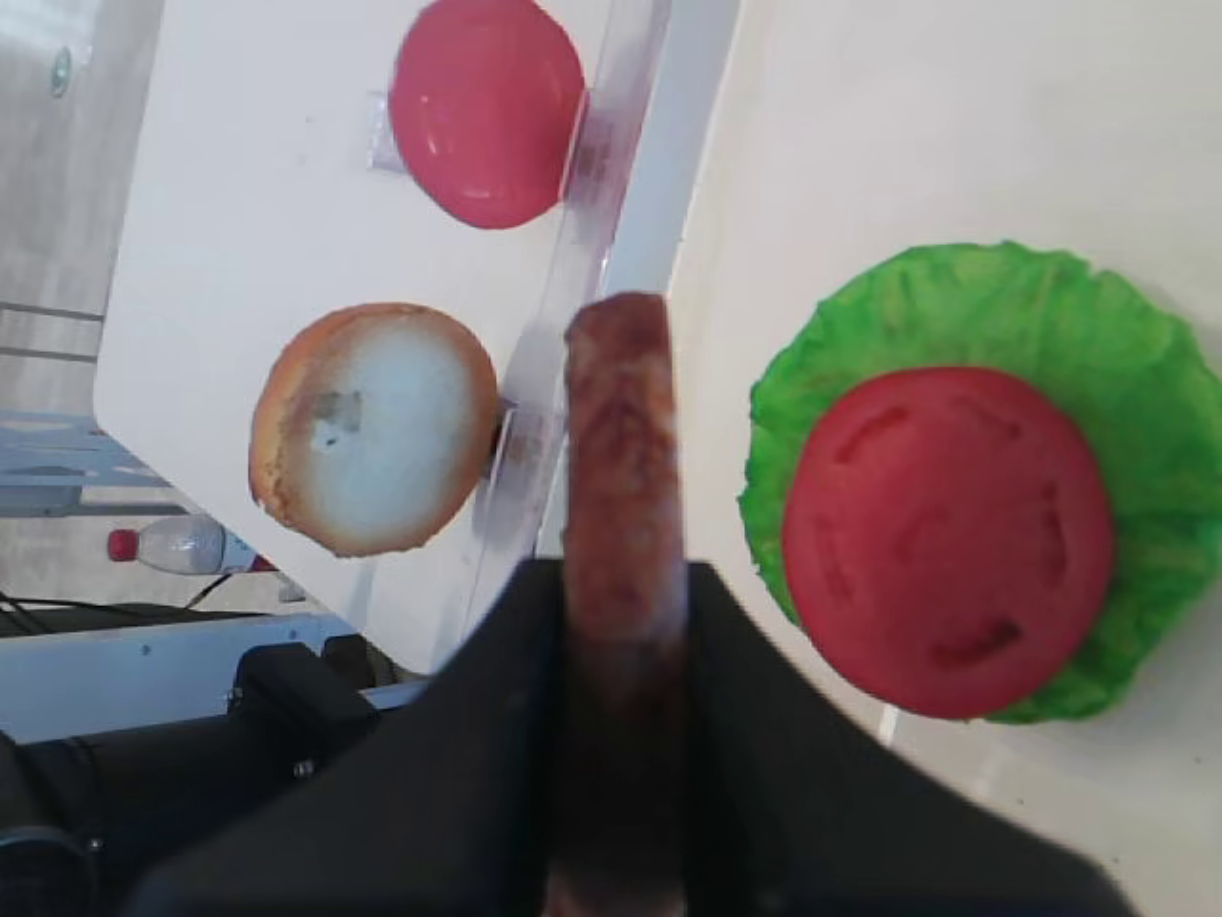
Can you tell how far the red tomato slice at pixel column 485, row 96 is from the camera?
It's about 31.7 centimetres away.
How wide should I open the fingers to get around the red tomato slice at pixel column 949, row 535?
About 7.7 centimetres across.
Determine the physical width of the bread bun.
It's about 8.8 centimetres across.
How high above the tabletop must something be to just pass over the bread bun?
Its top is 9.8 centimetres up.
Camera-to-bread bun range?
About 32.8 centimetres from the camera.
